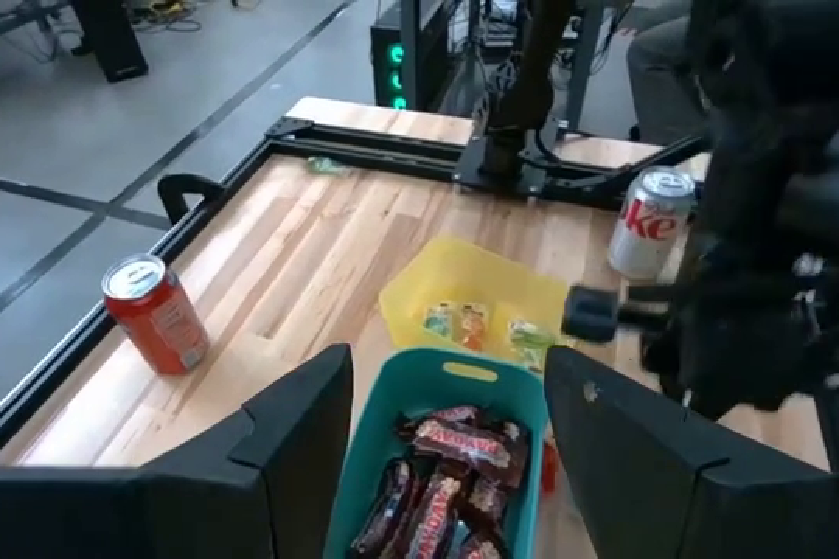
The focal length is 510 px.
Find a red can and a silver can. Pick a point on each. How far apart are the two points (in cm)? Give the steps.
Red can: at (148, 303), depth ~ 44.6 cm
Silver can: at (659, 201), depth ~ 51.3 cm
Difference in the image plane ~ 49.9 cm
Depth difference = 51.3 - 44.6 = 6.7 cm
Distance = sqrt(difference in the image plane**2 + depth difference**2) = sqrt(49.9**2 + 6.7**2) = 50.3 cm
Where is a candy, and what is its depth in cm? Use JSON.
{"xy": [400, 480], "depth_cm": 40.7}
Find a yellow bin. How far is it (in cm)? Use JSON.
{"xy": [459, 274], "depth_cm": 57.3}
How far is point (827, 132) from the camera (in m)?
0.23
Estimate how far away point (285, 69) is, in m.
3.06
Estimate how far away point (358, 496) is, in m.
0.40
